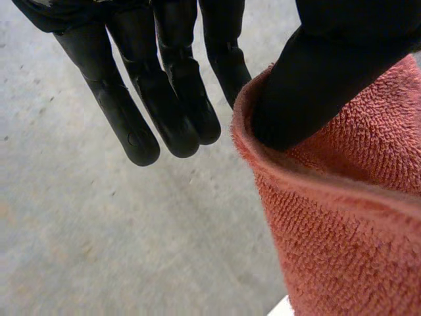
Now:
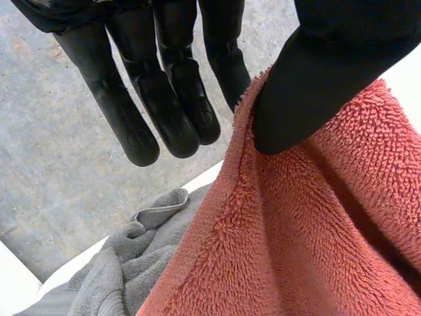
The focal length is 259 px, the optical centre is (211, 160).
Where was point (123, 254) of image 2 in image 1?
out of view
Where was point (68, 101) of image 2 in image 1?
[94, 294]
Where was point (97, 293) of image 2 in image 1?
out of view
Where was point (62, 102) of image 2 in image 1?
[88, 296]
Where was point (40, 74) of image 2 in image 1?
[71, 271]
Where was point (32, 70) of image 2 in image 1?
[64, 268]
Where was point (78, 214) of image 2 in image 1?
out of view
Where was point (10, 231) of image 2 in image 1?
out of view
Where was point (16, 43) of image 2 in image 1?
[54, 246]
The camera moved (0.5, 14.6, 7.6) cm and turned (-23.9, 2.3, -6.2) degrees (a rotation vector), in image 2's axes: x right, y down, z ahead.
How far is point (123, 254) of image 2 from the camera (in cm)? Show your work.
In image 1: out of view, so can't triangulate
Estimated depth ≈ 40.3 cm
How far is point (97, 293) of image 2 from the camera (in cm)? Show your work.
In image 1: out of view, so can't triangulate
Estimated depth ≈ 28.7 cm
